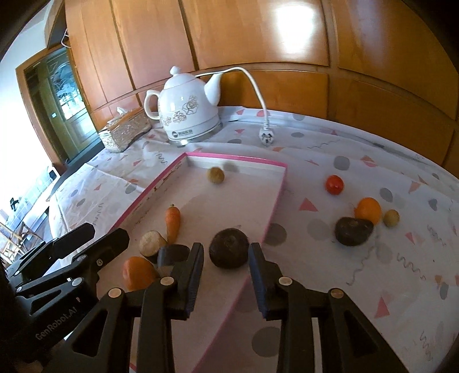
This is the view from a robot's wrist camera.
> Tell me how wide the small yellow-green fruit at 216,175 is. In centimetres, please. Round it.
Best guess: 3 centimetres.
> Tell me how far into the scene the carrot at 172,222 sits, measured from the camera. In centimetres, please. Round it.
It's about 22 centimetres away.
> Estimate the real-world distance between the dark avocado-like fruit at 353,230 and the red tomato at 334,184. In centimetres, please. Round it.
Around 8 centimetres.
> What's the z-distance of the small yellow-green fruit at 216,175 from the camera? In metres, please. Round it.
I'd say 0.27 metres.
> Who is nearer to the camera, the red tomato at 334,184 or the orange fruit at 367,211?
The orange fruit is the nearer one.
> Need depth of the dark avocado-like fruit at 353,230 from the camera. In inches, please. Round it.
Roughly 6 inches from the viewpoint.
